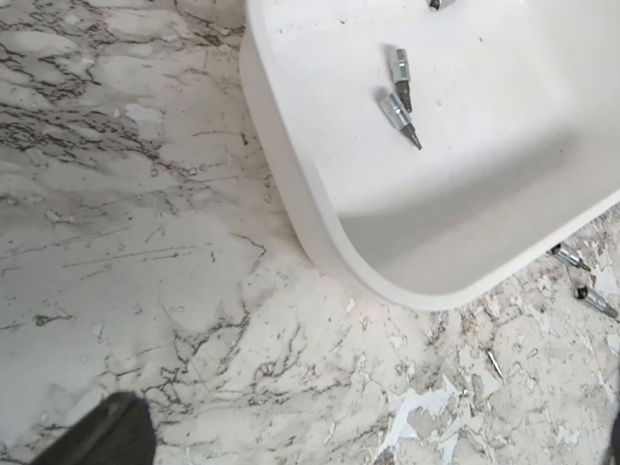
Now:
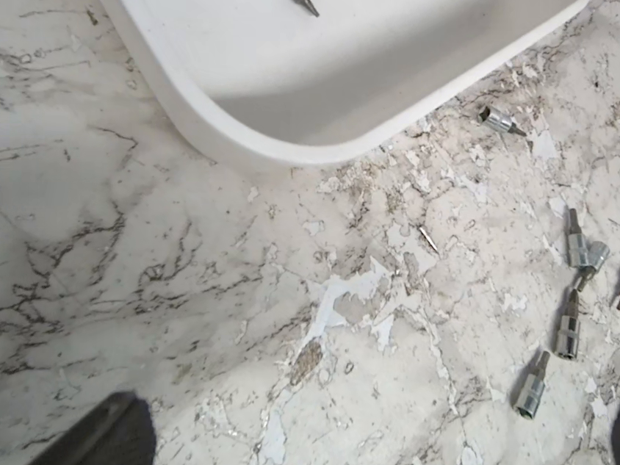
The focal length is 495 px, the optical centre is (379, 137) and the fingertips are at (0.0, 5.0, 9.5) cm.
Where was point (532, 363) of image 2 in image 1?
out of view
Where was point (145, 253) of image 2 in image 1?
[261, 350]
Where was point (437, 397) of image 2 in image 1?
out of view
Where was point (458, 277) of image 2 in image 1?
[518, 404]
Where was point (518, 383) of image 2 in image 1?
out of view
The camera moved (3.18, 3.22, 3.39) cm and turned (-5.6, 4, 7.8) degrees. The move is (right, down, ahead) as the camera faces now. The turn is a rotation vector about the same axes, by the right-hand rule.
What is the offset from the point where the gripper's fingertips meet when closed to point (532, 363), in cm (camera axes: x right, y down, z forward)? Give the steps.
In image 1: out of view, so can't triangulate
Depth ≈ 26.4 cm
Right of the camera ≈ 8.1 cm
Down from the camera ≈ 11.3 cm
From the fingertips = (right, down, depth) - fingertips = (8.1, 11.3, 26.4) - (0.0, 5.0, 9.5) = (8.1, 6.3, 16.9) cm
Between the fingers? no
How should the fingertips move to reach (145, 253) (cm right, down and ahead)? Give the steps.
In image 1: (261, 350)
Lens distortion: small
Corrected for the turn = (261, 350) rotated by (5.6, -4, -7.8) degrees = (256, 314)
Parallax in x = 256 - 145 = 111 px
Pixels from centre = 256 - 379 = -123 px
Depth = (focal length · move right - pixels from centre · move ahead) / parallax = (495 · 3.18 - (-123) · 3.39) / 111 = (1574.1 - (-416.97)) / 111 = 1991.07 / 111 = 17.9 cm
Right of the camera ≈ -8.5 cm
Down from the camera ≈ 3.9 cm
From the fingertips = (right, down, depth) - fingertips = (-8.5, 3.9, 17.9) - (0.0, 5.0, 9.5) = (-8.5, -1.1, 8.4) cm
Between the fingers? no
